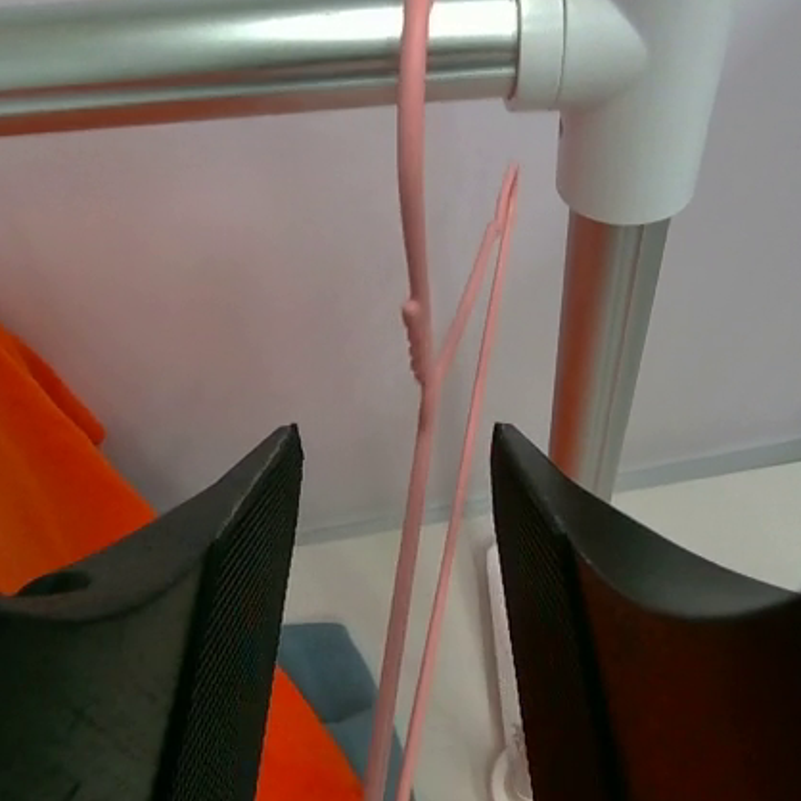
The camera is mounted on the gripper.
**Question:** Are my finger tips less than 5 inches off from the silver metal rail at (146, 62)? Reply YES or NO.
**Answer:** YES

